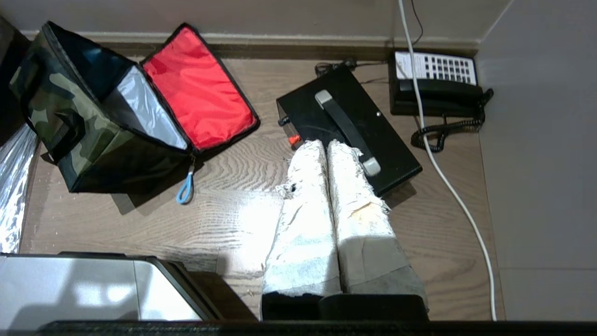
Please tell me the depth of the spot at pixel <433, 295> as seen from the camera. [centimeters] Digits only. 60.9
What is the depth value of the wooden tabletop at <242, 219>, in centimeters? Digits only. 67.0
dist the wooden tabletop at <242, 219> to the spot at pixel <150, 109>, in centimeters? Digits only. 34.5
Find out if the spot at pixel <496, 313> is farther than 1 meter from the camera no
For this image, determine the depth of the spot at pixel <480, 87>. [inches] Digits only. 26.8
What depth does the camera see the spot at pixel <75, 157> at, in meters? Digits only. 0.527
